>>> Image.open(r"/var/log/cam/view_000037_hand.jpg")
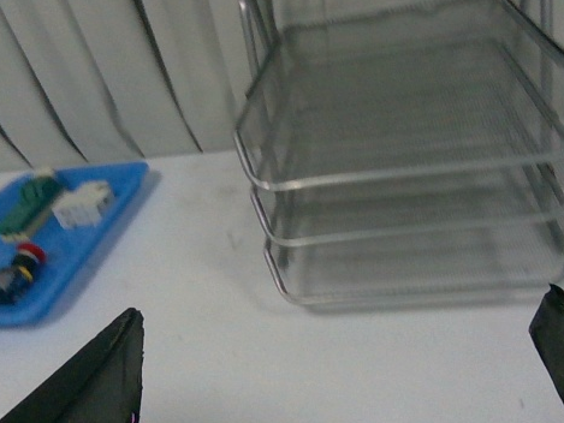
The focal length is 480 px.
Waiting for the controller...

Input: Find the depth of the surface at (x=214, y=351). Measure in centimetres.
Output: 46.9
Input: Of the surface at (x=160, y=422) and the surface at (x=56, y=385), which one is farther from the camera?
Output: surface at (x=160, y=422)
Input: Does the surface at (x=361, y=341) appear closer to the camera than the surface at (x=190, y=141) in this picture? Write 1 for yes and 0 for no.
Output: 1
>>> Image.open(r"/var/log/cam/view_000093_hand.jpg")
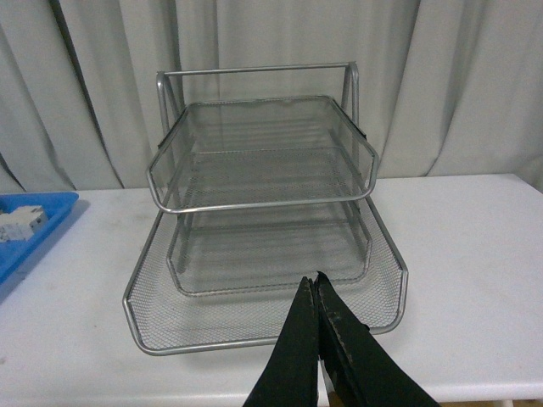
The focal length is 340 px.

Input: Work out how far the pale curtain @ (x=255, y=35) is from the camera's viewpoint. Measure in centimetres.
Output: 58.3
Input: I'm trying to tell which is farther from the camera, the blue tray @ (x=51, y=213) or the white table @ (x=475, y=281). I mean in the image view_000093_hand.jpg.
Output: blue tray
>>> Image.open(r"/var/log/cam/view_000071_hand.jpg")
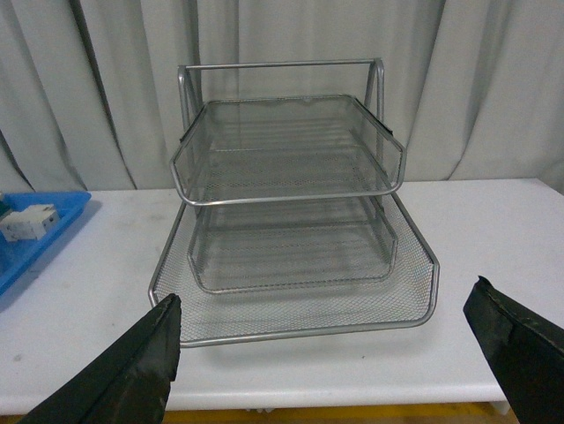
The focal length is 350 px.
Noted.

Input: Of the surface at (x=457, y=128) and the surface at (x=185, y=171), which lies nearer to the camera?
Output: surface at (x=185, y=171)
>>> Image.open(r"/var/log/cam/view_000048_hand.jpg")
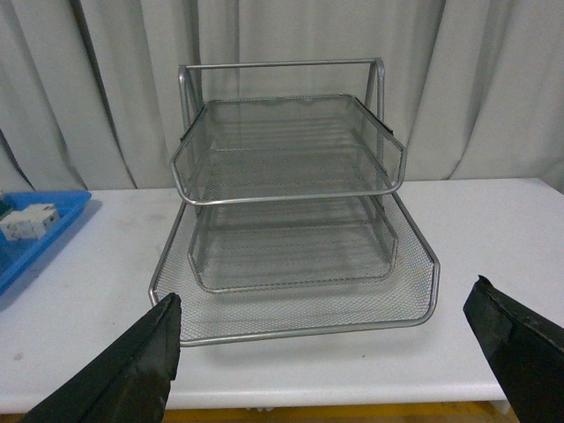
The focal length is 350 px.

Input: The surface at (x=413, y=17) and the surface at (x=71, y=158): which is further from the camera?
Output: surface at (x=71, y=158)
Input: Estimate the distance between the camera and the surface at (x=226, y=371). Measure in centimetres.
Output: 38.3
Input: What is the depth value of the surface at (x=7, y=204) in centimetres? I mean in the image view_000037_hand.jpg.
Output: 77.8
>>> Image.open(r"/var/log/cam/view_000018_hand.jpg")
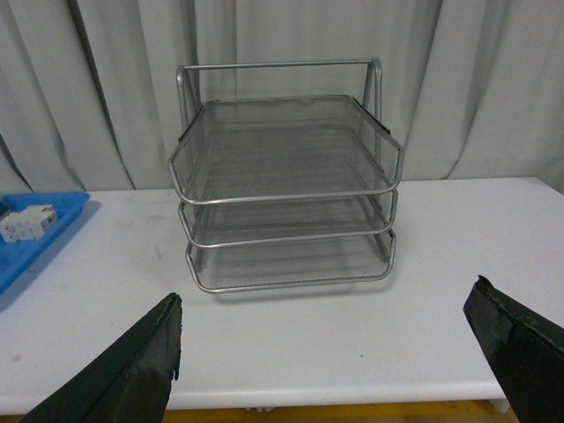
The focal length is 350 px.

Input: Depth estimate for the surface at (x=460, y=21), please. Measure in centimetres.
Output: 57.4
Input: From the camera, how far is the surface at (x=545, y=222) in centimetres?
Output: 61.3
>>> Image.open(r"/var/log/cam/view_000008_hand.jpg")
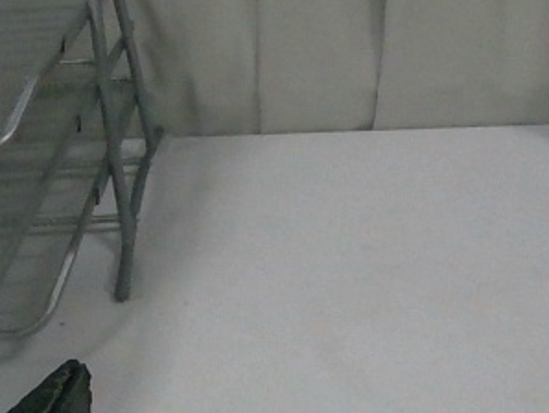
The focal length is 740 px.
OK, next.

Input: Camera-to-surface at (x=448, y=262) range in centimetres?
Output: 57.1
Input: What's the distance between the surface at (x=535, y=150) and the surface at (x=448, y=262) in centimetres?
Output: 20.9
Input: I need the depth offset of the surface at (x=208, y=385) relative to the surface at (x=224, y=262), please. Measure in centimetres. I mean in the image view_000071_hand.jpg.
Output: -18.1
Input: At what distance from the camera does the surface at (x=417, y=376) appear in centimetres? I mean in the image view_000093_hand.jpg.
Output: 36.8
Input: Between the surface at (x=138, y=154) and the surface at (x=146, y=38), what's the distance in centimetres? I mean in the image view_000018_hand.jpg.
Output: 22.7
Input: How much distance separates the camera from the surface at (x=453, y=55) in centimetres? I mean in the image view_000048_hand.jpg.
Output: 60.1
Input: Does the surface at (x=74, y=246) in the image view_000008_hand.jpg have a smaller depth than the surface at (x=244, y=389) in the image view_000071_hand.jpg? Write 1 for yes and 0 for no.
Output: 0
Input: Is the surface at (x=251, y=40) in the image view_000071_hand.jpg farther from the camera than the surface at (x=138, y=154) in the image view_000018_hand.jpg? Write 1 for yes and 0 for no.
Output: 0
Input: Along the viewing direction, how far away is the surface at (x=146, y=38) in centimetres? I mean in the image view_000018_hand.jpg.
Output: 57.6
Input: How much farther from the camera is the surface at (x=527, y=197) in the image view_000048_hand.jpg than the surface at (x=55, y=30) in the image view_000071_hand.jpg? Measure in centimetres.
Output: 11.2
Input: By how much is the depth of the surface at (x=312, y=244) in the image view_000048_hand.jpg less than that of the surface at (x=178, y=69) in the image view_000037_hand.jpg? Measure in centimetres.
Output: 11.8
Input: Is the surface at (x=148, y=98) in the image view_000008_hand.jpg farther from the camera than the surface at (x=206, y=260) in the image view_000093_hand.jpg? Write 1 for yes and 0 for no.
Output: 1
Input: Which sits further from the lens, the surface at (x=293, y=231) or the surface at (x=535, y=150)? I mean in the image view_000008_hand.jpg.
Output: surface at (x=535, y=150)
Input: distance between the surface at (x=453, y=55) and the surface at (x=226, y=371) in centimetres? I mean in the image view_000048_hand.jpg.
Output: 61.3
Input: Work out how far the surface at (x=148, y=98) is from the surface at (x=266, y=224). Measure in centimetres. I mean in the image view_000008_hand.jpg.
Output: 20.8
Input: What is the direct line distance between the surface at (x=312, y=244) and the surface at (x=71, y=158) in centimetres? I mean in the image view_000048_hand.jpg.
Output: 53.7
